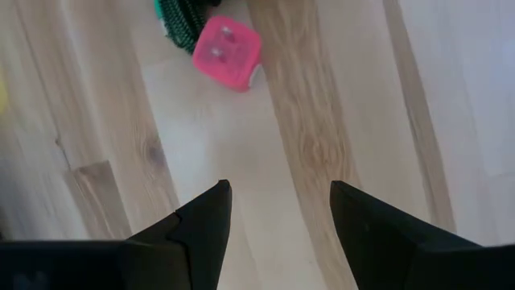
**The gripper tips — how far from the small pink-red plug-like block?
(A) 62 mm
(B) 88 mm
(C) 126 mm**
B

